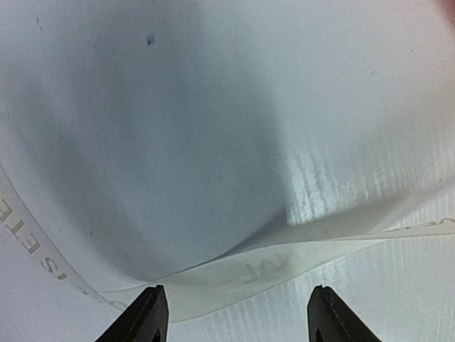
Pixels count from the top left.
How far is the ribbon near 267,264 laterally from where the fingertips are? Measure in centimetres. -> Right 1.1 centimetres.
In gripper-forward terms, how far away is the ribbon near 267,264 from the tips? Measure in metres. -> 0.028 metres.
